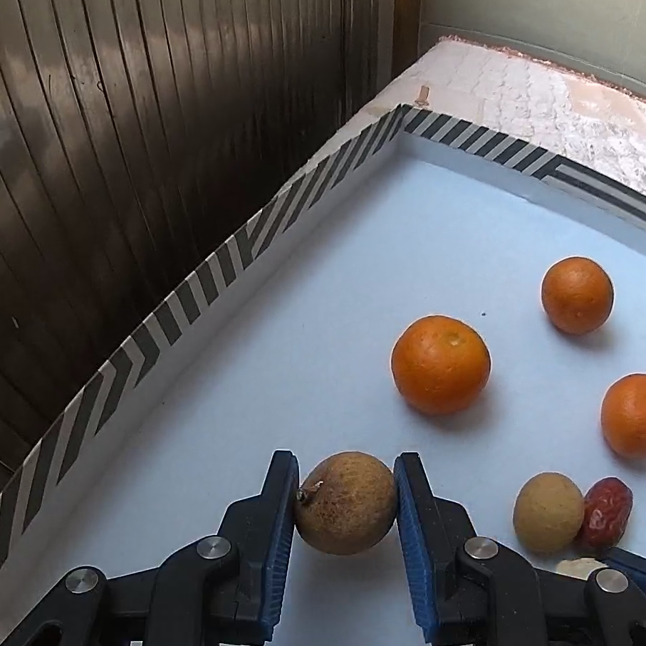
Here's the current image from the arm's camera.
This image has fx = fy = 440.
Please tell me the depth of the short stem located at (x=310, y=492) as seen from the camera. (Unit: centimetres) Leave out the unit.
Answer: 10.3
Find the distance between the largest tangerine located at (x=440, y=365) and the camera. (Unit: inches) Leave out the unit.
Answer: 5.3
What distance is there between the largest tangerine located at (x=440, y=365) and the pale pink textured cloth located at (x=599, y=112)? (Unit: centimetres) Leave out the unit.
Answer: 41.7
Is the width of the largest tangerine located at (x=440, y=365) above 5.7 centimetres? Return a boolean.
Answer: False
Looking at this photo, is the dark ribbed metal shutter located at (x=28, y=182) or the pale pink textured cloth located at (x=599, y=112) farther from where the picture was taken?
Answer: pale pink textured cloth
